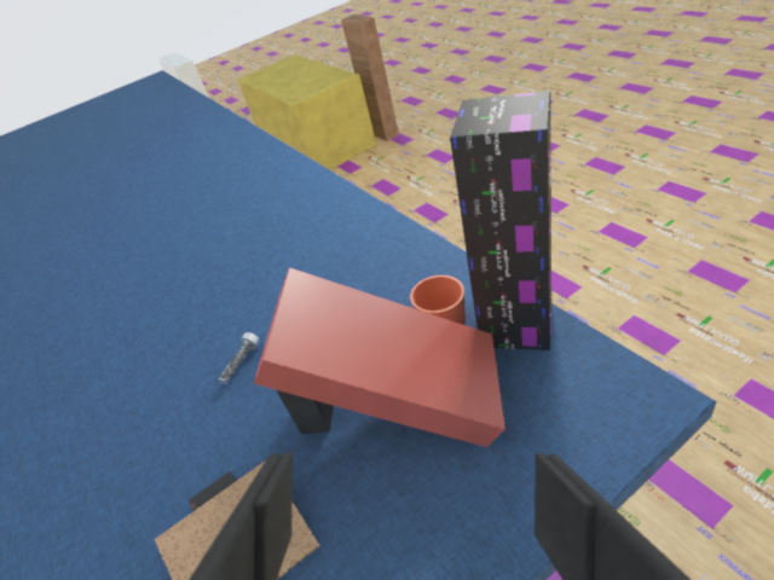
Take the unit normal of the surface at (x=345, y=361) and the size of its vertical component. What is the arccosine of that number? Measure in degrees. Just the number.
34
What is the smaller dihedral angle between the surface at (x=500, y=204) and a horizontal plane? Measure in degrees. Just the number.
90
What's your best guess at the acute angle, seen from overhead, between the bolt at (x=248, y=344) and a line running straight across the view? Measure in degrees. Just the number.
69
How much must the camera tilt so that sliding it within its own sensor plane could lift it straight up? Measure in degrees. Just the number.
41
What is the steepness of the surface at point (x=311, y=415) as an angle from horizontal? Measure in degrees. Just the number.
90
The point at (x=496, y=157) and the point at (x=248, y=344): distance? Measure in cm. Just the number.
38.7
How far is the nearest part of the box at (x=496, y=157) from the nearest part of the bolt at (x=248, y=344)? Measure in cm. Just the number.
27.3
